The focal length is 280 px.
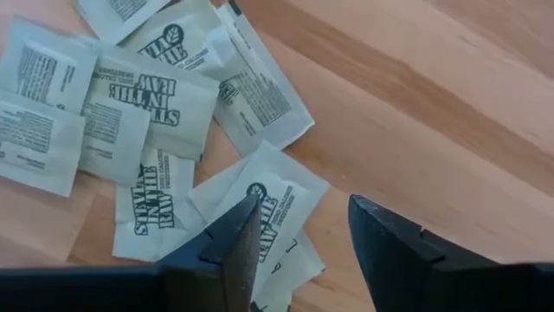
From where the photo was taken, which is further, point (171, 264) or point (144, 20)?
point (144, 20)

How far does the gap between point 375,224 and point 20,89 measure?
14.6 centimetres

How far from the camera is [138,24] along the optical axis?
11.3 cm

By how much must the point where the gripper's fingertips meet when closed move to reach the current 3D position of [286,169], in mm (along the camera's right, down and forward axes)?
(-8, -13, 14)

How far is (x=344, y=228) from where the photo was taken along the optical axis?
0.132 metres

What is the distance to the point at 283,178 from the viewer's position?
4.85 inches

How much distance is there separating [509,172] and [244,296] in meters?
0.131

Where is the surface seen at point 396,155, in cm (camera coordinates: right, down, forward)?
(5.2, -0.1, 12.8)

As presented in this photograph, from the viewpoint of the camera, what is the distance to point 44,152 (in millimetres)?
118

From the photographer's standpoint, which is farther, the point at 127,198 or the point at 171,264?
the point at 127,198

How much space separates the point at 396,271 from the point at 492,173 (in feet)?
0.305

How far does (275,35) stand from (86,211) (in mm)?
116

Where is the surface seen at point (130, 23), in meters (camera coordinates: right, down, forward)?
(-0.061, -0.054, 0.113)

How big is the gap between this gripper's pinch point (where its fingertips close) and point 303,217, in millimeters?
17

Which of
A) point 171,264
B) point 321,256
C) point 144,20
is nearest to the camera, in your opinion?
point 171,264

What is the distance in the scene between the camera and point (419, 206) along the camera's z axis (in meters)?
0.131

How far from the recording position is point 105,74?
115 mm

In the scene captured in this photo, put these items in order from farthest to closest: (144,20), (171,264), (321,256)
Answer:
(321,256) > (144,20) > (171,264)

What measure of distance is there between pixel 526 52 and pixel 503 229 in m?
0.081

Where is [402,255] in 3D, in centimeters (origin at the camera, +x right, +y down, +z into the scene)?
(2.9, 2.4, 6.8)

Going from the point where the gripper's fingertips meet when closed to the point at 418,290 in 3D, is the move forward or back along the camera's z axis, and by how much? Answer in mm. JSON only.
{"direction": "back", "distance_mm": 47}

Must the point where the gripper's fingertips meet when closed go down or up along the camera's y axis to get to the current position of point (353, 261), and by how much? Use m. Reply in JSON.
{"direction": "down", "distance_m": 0.032}

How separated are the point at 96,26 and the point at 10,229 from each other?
10.0 centimetres

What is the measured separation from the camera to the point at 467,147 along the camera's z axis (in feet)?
0.419

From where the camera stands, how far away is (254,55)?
11.7 cm

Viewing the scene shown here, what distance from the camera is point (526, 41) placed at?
0.121 metres
